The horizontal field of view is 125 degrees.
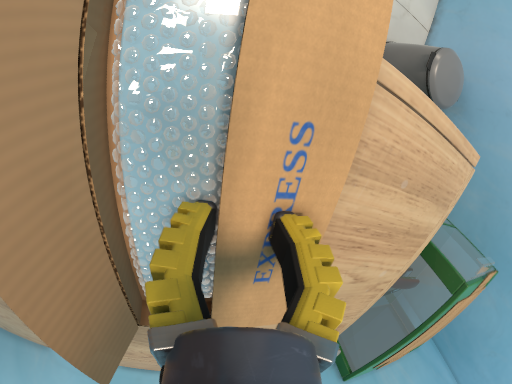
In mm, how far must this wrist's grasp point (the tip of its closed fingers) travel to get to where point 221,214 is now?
17

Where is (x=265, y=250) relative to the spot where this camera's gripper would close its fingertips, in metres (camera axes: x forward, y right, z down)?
(0.024, 0.012, 0.013)

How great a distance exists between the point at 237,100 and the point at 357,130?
6.4 cm

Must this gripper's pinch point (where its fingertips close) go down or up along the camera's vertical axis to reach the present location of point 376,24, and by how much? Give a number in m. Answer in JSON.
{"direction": "up", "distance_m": 0.104}

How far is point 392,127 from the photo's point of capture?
15.6 cm

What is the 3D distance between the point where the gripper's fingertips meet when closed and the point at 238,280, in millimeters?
53

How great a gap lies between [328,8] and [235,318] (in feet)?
0.741

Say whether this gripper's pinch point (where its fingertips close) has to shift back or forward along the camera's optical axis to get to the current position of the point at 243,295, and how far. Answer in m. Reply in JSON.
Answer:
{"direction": "forward", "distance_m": 0.047}

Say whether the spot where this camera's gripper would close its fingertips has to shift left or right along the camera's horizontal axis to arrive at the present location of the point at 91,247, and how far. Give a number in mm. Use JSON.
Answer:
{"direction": "left", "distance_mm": 86}

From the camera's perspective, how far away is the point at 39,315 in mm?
65

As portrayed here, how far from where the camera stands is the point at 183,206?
0.380 feet

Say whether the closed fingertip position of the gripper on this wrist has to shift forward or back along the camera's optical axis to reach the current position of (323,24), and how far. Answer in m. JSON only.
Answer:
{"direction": "back", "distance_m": 0.040}

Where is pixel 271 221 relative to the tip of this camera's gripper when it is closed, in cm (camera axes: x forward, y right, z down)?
(1.2, 1.5, -0.7)

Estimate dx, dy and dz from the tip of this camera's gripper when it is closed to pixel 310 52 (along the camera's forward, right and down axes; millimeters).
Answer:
(-33, 29, -84)

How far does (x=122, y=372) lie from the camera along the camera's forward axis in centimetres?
30.5

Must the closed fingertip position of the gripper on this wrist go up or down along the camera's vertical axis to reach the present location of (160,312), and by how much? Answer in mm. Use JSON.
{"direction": "down", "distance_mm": 19}

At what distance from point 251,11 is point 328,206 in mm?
111

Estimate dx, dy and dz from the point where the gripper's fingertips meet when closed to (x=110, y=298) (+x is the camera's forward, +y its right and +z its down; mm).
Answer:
(8, -94, 50)

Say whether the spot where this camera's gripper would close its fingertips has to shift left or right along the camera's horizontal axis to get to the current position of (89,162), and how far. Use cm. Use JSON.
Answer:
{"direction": "left", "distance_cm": 7.5}

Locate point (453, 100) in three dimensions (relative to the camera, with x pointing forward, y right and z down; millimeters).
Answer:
(635, 768, -356)
